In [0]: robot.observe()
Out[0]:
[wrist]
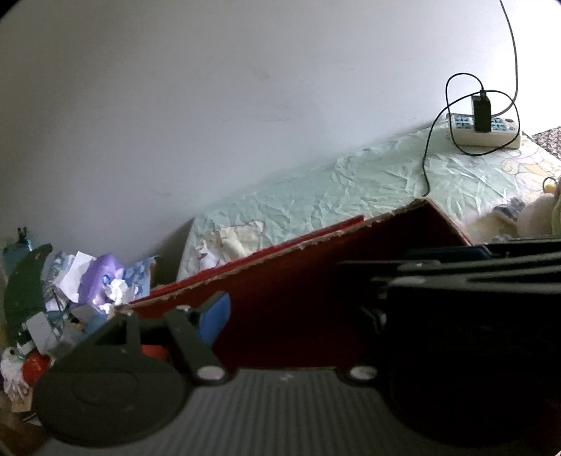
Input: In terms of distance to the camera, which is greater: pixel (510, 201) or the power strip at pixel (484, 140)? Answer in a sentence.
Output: The power strip at pixel (484, 140) is the more distant one.
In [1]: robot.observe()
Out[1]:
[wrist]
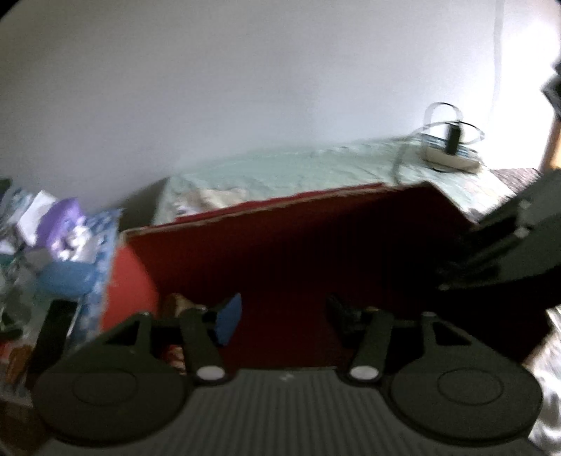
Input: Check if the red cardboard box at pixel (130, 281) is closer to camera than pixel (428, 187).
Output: yes
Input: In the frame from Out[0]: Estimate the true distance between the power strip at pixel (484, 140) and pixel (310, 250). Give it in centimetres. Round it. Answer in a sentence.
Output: It's about 44 centimeters.
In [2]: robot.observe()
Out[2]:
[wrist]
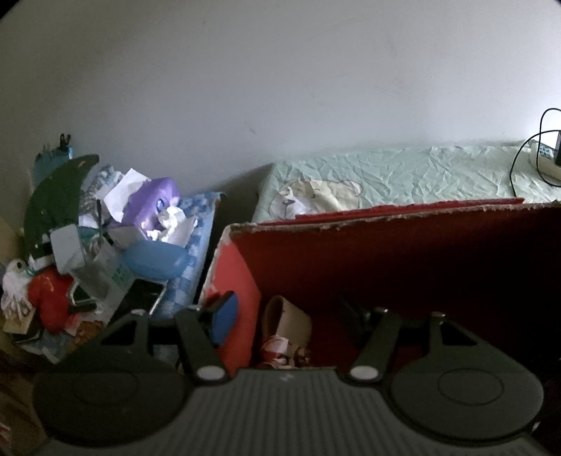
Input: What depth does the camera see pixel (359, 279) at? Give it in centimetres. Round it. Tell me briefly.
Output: Around 21 centimeters.
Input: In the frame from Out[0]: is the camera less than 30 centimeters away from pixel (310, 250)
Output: yes
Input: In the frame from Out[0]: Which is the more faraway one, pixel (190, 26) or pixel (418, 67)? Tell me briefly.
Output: Pixel (418, 67), I'd say.
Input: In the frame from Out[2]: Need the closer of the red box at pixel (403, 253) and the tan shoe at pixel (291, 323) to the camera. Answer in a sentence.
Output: The red box is nearer.
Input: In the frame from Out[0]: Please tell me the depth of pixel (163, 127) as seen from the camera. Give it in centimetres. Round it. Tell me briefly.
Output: 44 centimeters, roughly.
